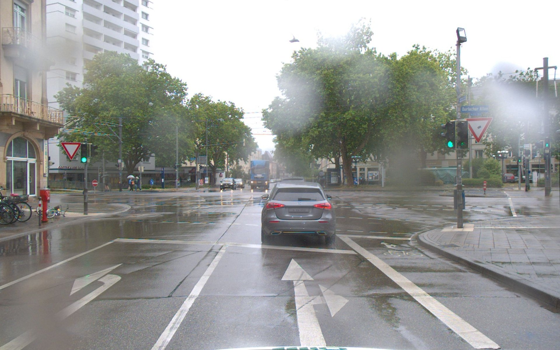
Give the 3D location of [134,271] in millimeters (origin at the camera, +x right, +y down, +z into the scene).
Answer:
(-2547, 1608, 8017)

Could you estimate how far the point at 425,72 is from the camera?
55.7m

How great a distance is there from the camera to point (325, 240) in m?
10.5

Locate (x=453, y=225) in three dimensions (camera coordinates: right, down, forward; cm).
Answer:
(551, 166, 1532)

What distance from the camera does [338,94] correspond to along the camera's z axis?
64600 mm

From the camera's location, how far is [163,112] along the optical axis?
7419 cm

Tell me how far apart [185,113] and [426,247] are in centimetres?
7275

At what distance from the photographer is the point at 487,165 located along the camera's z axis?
57846 millimetres

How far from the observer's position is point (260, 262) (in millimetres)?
8935

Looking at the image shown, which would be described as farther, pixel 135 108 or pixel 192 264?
pixel 135 108

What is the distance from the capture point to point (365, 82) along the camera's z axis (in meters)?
52.8

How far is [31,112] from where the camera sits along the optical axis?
1021 inches

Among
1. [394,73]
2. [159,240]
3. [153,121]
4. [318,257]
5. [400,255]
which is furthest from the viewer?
[153,121]

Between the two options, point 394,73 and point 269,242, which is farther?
point 394,73

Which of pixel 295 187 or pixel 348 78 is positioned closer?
pixel 295 187

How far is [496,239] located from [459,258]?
95.4 inches

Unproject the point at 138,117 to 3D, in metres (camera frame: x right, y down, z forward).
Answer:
(-21.93, -7.75, 70.83)

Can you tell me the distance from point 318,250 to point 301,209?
37.3 inches

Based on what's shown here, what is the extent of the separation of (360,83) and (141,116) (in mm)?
35542

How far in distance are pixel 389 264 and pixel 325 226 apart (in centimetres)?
234

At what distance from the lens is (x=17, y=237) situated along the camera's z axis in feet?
45.4

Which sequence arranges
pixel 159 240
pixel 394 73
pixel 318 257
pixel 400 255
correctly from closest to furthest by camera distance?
pixel 400 255, pixel 318 257, pixel 159 240, pixel 394 73

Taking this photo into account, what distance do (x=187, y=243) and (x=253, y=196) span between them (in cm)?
219
